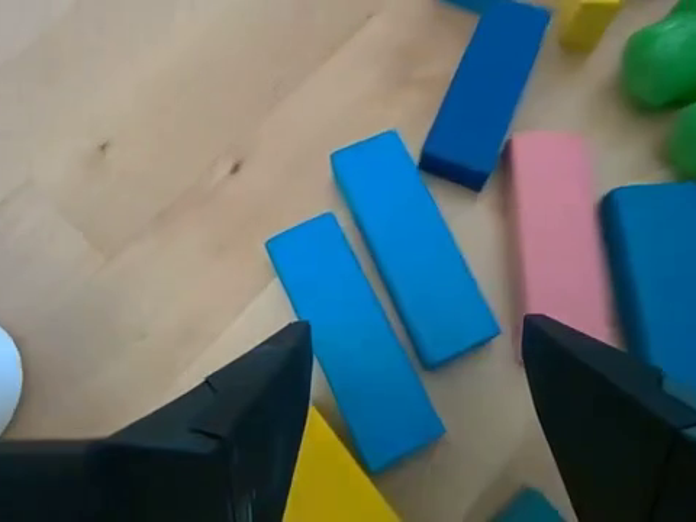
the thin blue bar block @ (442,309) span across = 2.5 cm
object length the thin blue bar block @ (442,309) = 7.5 cm
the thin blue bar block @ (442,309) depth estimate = 14.2 cm
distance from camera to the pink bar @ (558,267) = 14.5 cm
